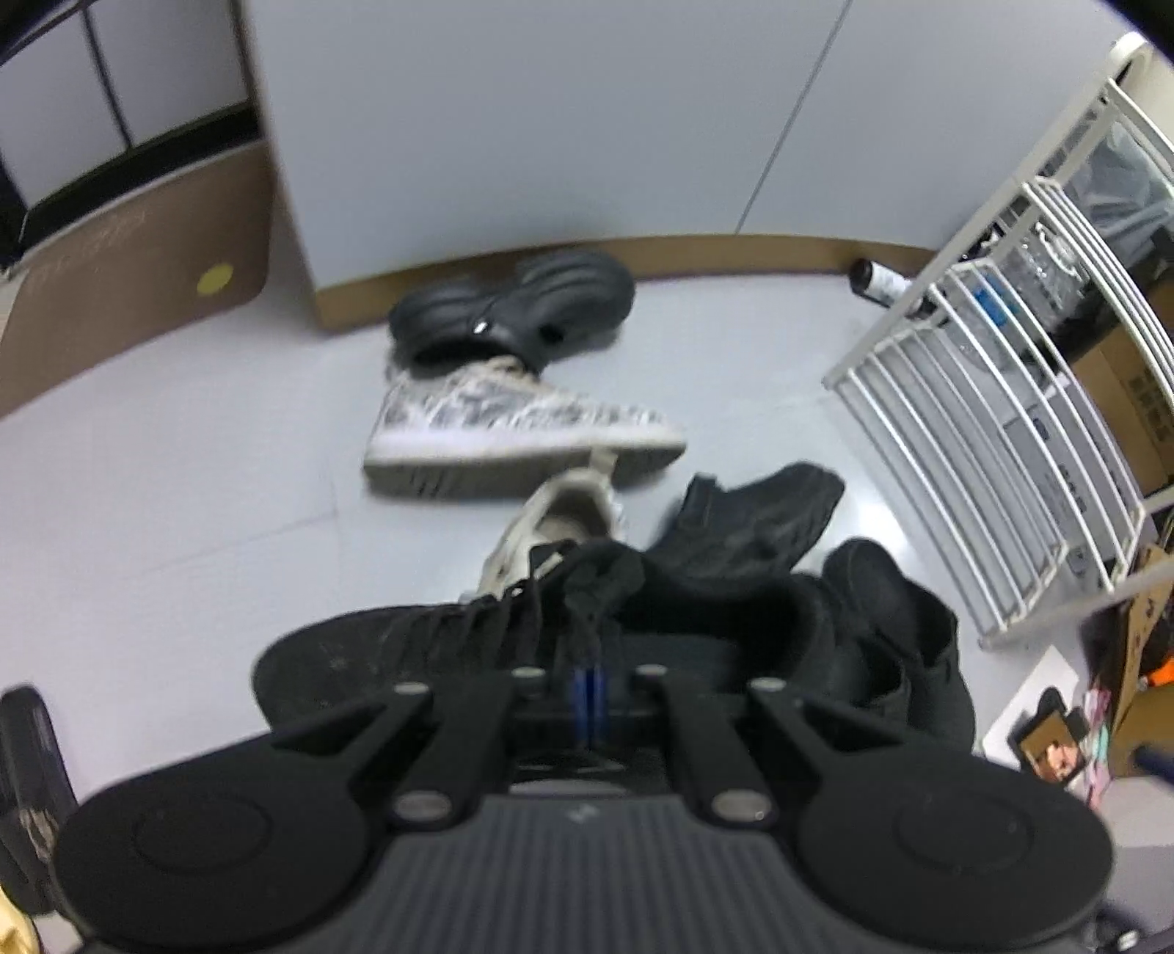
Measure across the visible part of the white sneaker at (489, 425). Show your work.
Actual size ≈ 25.5 cm
Endpoints: (374, 429), (665, 421)
Apparent size = sqrt((665 - 374)^2 + (429 - 421)^2) = 291 px
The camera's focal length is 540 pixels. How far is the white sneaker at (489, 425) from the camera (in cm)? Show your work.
Depth = focal length * actual size / apparent size = 540 * 25.5 / 291 = 47.3 cm
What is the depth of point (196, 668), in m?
0.41
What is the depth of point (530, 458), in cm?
43.9
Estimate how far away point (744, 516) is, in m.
0.45
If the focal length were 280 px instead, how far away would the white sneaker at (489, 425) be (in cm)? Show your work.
Depth = focal length * actual size / apparent size = 280 * 25.5 / 291 = 24.5 cm
